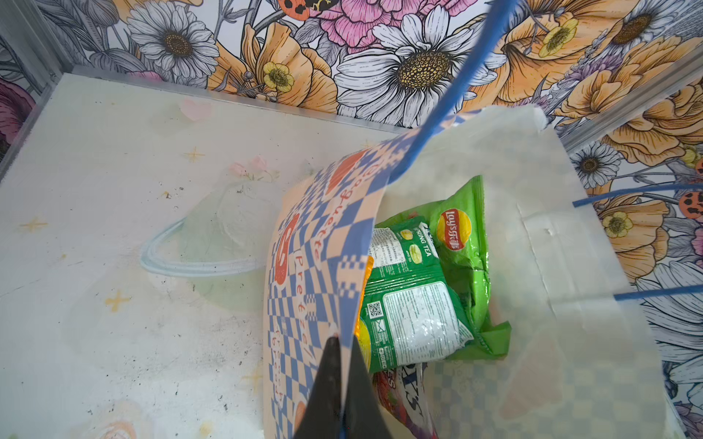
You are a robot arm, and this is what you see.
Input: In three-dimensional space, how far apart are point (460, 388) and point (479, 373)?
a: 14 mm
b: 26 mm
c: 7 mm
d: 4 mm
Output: b
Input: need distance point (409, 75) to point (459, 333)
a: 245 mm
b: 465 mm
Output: b
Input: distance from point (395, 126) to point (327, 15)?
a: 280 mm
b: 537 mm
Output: a
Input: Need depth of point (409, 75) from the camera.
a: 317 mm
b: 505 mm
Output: b
